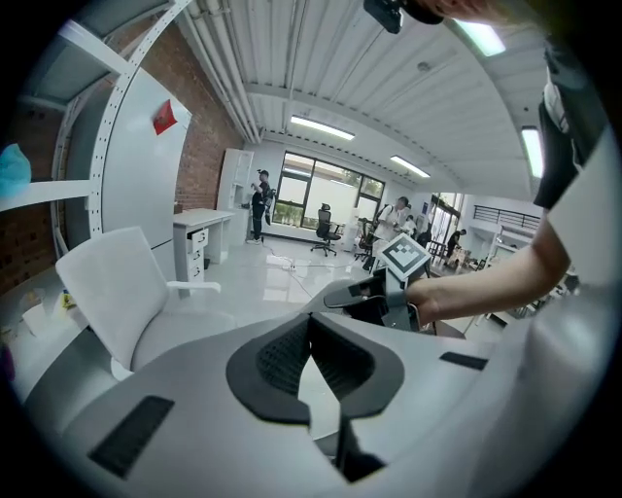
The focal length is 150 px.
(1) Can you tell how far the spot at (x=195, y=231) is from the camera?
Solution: 1.214 meters.
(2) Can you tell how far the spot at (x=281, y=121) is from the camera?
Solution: 2.742 meters.
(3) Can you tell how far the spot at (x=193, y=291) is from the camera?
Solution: 1.276 meters.
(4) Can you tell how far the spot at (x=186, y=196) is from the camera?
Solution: 1.592 meters.
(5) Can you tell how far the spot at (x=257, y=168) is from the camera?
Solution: 3.592 meters.
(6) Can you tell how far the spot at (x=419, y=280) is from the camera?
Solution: 0.198 meters.
